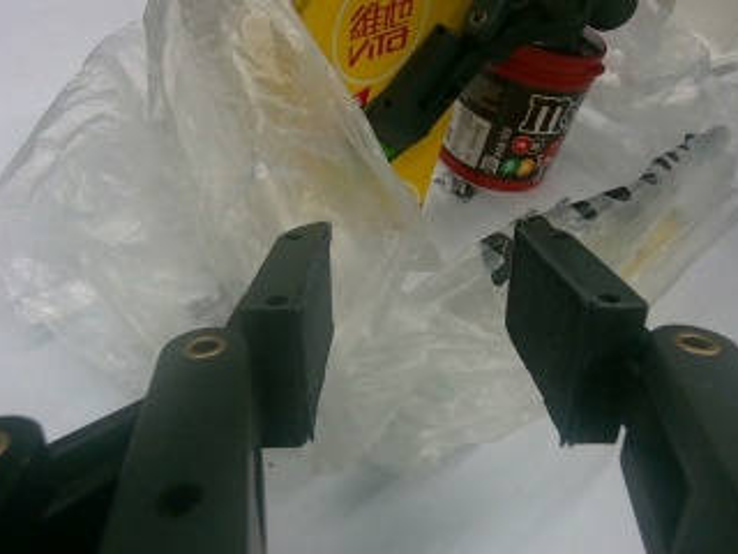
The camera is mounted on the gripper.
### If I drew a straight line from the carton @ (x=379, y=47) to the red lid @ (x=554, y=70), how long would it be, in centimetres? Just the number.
10.4

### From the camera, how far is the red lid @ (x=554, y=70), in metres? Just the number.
0.215

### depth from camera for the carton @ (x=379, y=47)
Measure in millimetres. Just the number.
149

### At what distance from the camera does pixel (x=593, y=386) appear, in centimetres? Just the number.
7.4

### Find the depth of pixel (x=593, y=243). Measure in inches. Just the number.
6.1

